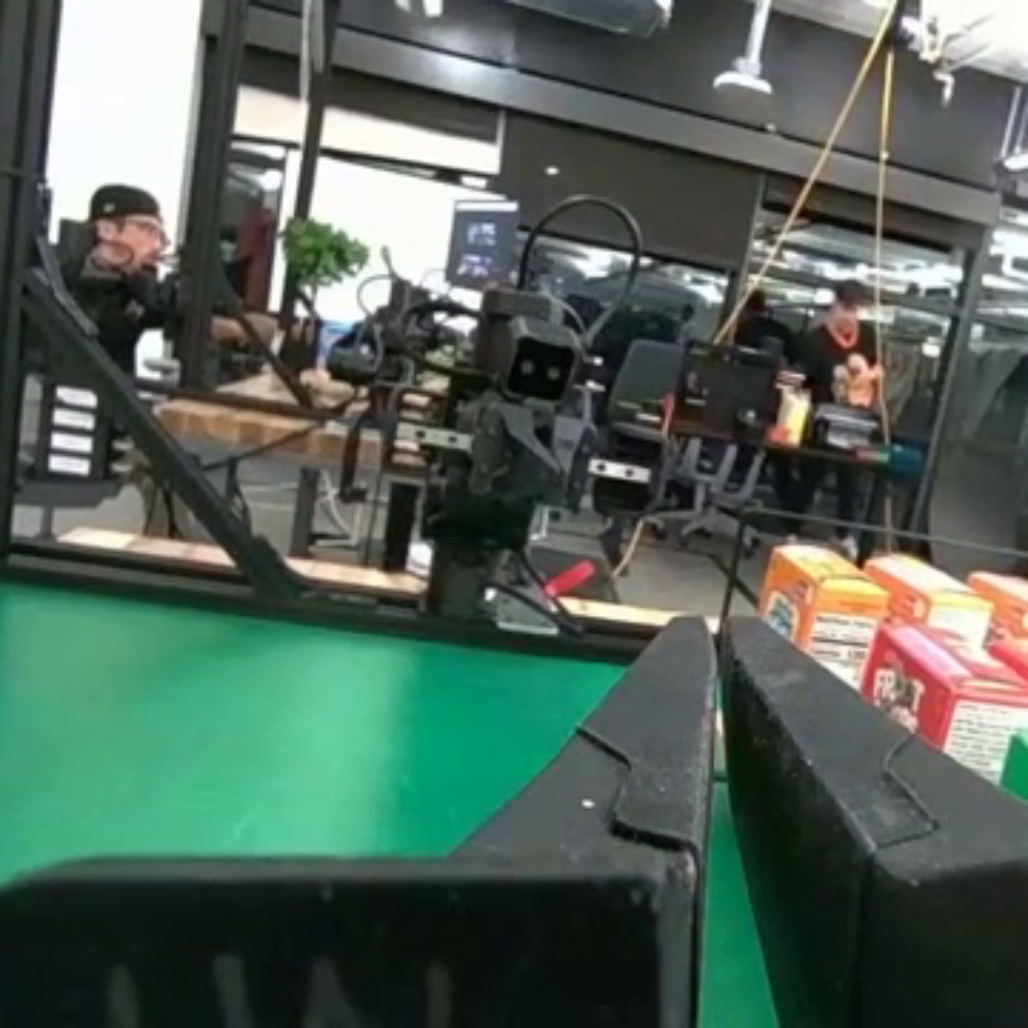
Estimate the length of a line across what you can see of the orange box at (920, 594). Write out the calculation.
Real span ~ 7.6 cm
Edge pixels: (865, 566), (987, 628)
Span in the image = sqrt((987 - 865)**2 + (628 - 566)**2) = 137 px
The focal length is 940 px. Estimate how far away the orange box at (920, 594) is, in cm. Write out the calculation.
Distance from the camera = focal length * real span / span in the image = 940 * 7.6 / 137 = 52.1 cm
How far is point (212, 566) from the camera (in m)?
0.777
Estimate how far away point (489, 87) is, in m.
4.728
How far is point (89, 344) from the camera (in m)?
0.710
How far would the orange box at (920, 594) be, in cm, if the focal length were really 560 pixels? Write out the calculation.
Distance from the camera = focal length * real span / span in the image = 560 * 7.6 / 137 = 31.1 cm
